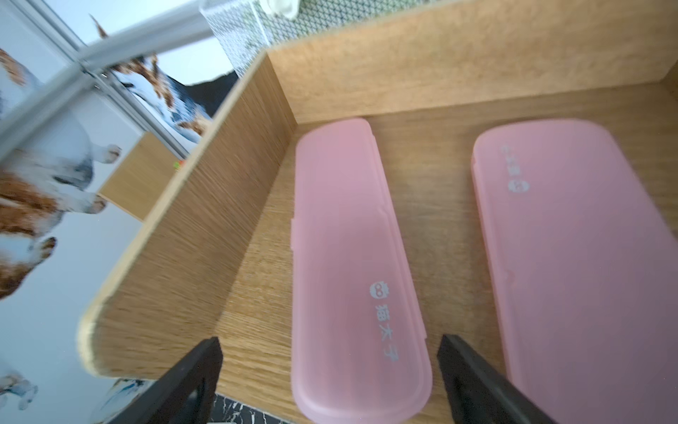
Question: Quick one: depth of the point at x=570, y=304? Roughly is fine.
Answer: roughly 11 centimeters

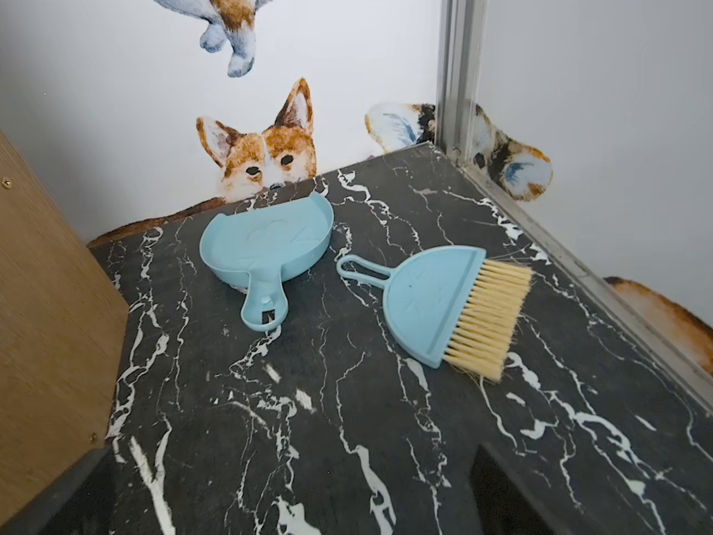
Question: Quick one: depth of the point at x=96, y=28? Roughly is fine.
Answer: roughly 34 centimeters

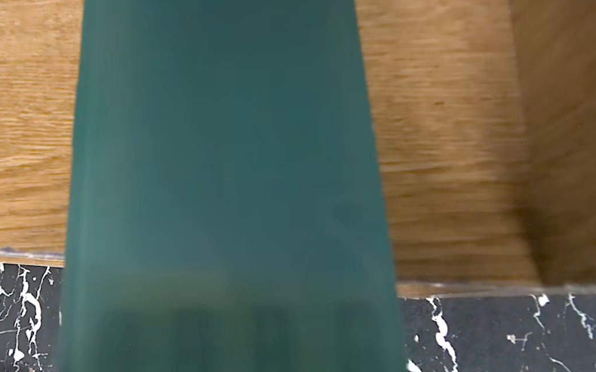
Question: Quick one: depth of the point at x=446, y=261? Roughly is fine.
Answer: roughly 11 centimeters

